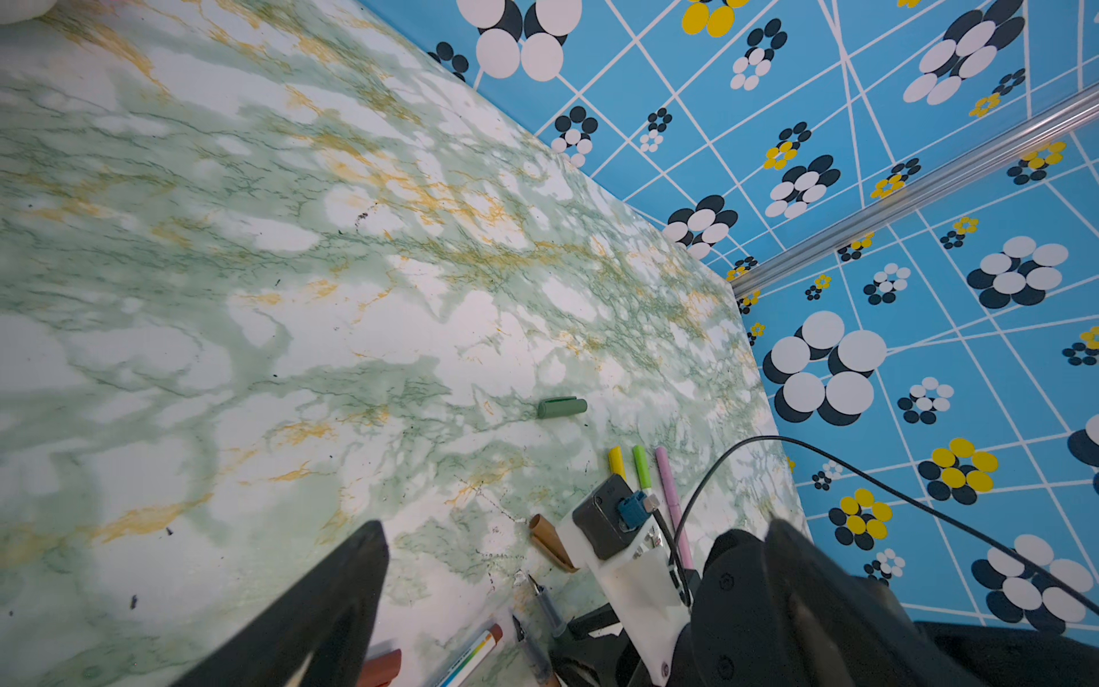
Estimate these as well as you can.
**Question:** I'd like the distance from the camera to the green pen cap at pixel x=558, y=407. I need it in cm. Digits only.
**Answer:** 36.2

